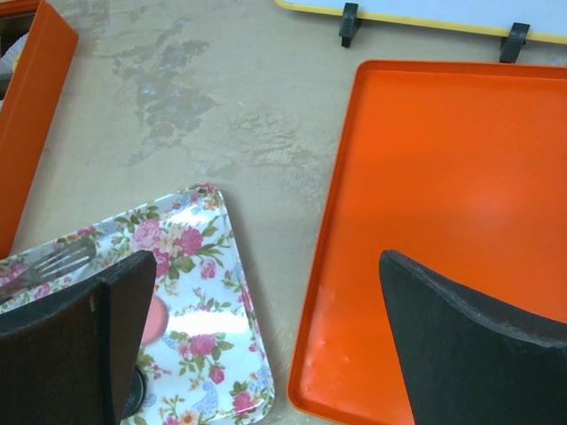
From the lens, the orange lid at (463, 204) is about 32.3 cm away.
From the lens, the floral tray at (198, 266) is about 34.9 cm away.
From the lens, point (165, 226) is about 37.1 cm away.
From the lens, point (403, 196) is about 33.6 cm away.
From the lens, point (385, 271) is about 14.3 cm away.
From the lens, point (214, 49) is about 44.3 cm away.
